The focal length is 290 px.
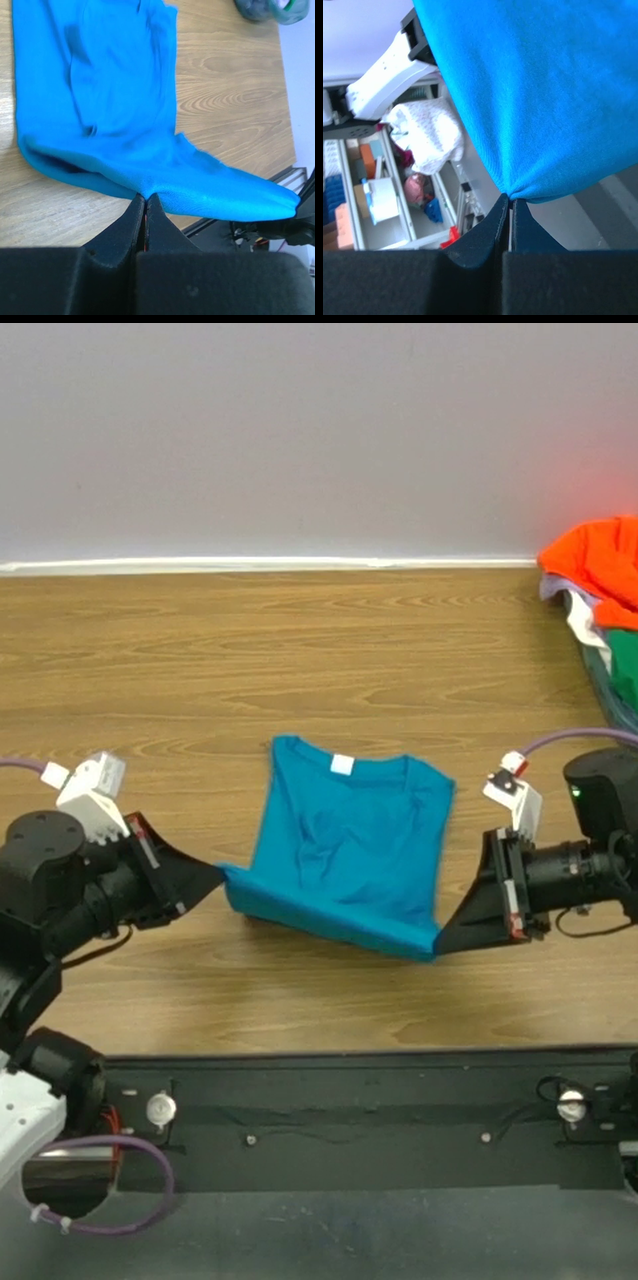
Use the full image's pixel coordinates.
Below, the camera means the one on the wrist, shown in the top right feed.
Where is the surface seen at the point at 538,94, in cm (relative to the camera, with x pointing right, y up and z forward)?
(2.9, 3.1, 14.1)

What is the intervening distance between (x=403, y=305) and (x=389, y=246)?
2978mm

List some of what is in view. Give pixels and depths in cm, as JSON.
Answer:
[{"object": "cloth", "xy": [611, 85], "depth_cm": 14.3}]

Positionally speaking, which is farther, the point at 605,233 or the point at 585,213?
the point at 585,213

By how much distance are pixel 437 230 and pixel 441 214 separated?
0.157 meters

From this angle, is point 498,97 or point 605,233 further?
point 605,233

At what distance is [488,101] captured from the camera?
5.68 inches

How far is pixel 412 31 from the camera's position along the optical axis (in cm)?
45.4

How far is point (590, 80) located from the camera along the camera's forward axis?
0.144 metres

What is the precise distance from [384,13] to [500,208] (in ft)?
2.438

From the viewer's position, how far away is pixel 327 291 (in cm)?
3.4

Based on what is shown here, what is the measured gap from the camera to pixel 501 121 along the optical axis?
0.459ft

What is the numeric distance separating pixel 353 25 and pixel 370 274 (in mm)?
822

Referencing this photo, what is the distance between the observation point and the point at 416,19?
44.0 cm

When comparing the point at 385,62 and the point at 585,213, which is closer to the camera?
the point at 585,213

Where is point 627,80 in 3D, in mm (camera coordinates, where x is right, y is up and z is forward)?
(78, 41, 144)

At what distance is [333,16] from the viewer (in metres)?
0.704

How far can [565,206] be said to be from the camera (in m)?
0.430
